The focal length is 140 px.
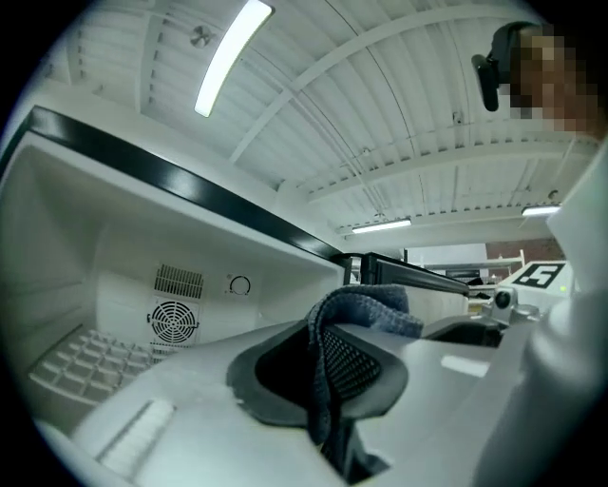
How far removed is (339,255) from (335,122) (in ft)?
6.048

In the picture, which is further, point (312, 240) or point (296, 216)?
point (296, 216)

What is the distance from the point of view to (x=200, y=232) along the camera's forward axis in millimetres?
107

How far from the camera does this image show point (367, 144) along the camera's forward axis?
1.510m

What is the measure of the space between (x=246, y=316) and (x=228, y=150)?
2551 mm

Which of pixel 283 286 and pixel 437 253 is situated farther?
pixel 437 253

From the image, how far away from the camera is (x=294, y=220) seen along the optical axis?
2.610 metres

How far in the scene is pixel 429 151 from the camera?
1295 mm

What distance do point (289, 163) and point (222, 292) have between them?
2.306 meters

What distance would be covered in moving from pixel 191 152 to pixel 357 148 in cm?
232.8

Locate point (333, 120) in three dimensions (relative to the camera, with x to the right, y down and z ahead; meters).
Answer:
(0.274, -1.441, 1.303)

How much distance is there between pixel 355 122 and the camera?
1.268m

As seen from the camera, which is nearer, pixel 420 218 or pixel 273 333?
pixel 273 333

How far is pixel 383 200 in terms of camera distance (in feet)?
8.075

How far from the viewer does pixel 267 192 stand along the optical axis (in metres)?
2.400

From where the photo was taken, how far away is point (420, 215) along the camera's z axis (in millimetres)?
2571

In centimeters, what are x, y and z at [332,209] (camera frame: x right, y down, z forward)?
(49.0, -82.4, 306.7)
